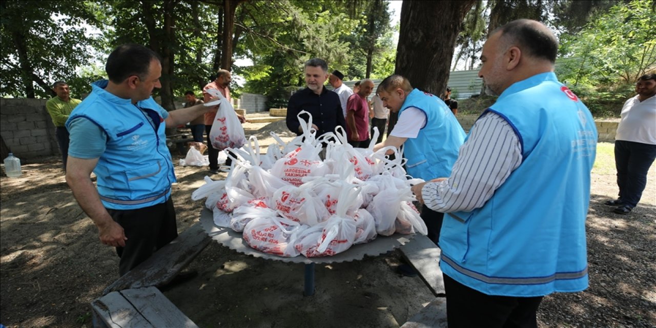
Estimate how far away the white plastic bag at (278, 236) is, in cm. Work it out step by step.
Edges: (242, 237), (298, 253)
Actual size ≈ 32.6 cm
Apparent size = √((298 − 242)² + (253 − 237)²) = 58 px
Focal length ≈ 320 px
Depth = focal length × actual size ÷ apparent size = 320 × 32.6 ÷ 58 = 179.9 cm
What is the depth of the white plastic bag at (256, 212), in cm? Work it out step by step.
Edges: (230, 227), (270, 208)
Actual size ≈ 27.4 cm
Apparent size = √((270 − 230)² + (227 − 208)²) = 44 px
Depth = focal length × actual size ÷ apparent size = 320 × 27.4 ÷ 44 = 199.3 cm
